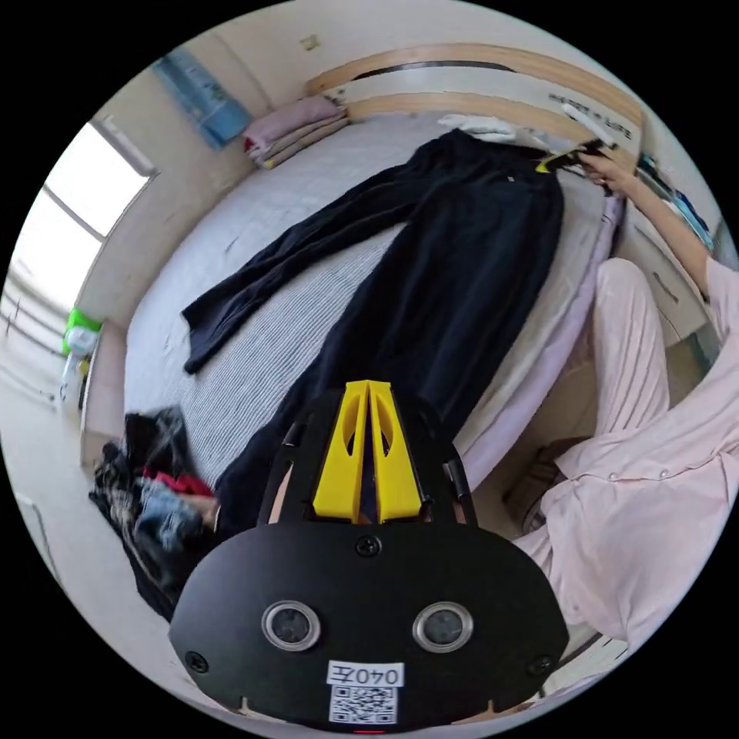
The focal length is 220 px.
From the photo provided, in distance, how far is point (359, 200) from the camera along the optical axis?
45.9cm

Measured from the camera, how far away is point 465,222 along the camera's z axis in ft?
1.185

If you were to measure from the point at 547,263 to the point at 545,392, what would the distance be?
0.802 ft

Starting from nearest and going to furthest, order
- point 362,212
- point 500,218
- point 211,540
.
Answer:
point 211,540 < point 500,218 < point 362,212

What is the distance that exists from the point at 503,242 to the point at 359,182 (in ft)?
1.878

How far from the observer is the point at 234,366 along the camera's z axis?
459mm

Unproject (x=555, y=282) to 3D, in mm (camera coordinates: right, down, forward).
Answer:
(333, -173, 288)

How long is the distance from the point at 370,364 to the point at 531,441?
0.741m

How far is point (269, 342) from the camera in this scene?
0.441 m

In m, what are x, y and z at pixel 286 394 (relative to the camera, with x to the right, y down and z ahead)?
(-0.151, 0.030, 0.364)

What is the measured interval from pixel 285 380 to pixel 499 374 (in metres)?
0.366

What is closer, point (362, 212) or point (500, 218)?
point (500, 218)

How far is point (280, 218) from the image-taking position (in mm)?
637

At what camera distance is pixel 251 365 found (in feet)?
1.445

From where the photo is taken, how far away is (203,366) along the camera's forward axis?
0.504 meters

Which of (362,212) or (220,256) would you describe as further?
(220,256)

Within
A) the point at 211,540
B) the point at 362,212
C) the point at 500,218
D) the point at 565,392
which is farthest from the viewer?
the point at 565,392

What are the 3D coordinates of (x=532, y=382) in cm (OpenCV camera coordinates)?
(23.9, 0.9, 27.3)

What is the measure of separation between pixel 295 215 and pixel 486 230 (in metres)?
0.628

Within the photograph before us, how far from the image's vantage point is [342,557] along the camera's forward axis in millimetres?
43

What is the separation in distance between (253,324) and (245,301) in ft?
0.287

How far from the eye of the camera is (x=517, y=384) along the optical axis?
10.74 inches

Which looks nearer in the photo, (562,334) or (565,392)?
(562,334)
